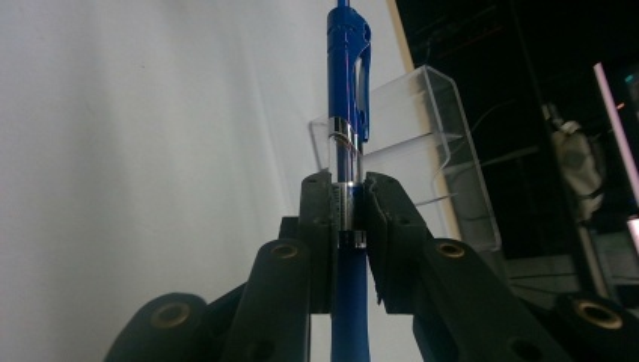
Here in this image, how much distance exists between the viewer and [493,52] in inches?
67.73

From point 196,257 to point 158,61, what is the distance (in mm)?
109

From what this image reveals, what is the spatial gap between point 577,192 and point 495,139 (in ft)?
2.065

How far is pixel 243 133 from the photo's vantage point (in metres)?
0.213

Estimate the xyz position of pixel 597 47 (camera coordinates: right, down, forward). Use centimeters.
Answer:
(123.3, -58.8, 144.1)

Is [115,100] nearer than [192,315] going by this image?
No

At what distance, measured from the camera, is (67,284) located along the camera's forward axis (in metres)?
0.127

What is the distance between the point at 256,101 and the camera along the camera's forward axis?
0.229m

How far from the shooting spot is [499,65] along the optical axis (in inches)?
66.35

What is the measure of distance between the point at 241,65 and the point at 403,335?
10.34 inches

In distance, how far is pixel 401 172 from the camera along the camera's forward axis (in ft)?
0.703

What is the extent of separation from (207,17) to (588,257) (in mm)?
1405

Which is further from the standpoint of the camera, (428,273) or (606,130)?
(606,130)

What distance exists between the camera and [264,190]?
0.702 feet

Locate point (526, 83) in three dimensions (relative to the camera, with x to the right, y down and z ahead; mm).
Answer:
(710, -330, 1111)

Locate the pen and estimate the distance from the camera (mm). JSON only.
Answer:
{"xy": [348, 113], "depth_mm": 93}

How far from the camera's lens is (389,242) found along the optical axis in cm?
7.4

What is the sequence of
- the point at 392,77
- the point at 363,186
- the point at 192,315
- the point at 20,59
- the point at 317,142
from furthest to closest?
the point at 392,77
the point at 317,142
the point at 20,59
the point at 363,186
the point at 192,315
